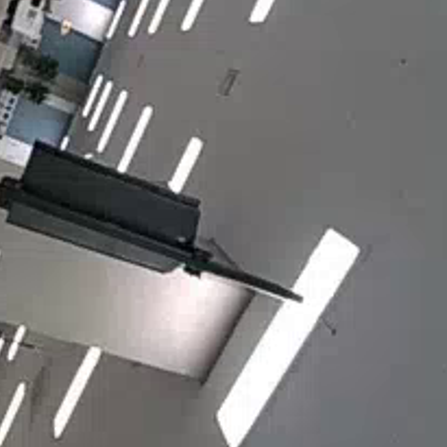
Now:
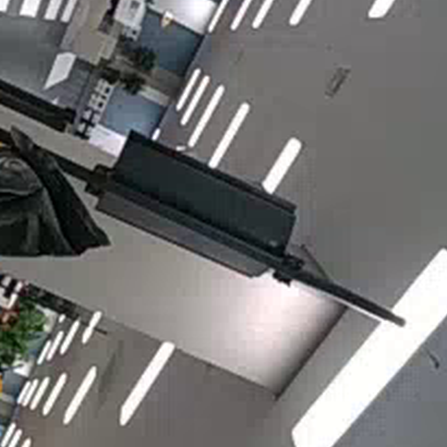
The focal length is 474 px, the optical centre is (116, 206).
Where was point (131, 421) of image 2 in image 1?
[65, 432]
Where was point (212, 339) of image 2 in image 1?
[136, 338]
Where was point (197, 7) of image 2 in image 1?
[94, 15]
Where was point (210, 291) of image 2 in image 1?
[128, 292]
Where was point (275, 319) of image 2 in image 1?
[191, 311]
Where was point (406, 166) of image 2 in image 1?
[294, 157]
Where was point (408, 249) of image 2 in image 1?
[302, 232]
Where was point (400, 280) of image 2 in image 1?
[295, 261]
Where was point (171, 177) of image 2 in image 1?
[79, 184]
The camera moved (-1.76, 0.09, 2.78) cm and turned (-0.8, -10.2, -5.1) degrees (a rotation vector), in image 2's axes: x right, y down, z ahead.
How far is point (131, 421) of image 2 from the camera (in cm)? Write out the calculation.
Same point in image 1: (65, 432)
Lens distortion: small
Corrected for the turn = (65, 432) rotated by (0.8, 10.2, 5.1) degrees = (130, 421)
Disparity in x = 130 - 131 = -1 px, too small to triangulate
Depth ~ 526.9 cm
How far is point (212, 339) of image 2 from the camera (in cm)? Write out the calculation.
Same point in image 1: (136, 338)
Lens distortion: small
Corrected for the turn = (136, 338) rotated by (0.8, 10.2, 5.1) degrees = (210, 339)
Disparity in x = 210 - 212 = -2 px, too small to triangulate
Depth ~ 264.6 cm
